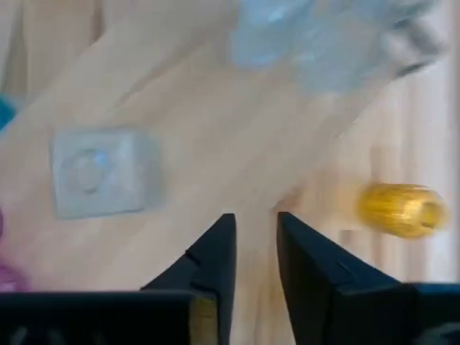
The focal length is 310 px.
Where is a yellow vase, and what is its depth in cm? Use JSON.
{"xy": [400, 209], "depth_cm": 32.3}
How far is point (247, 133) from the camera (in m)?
0.254
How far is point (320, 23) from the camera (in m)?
0.202
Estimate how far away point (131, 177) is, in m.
0.249
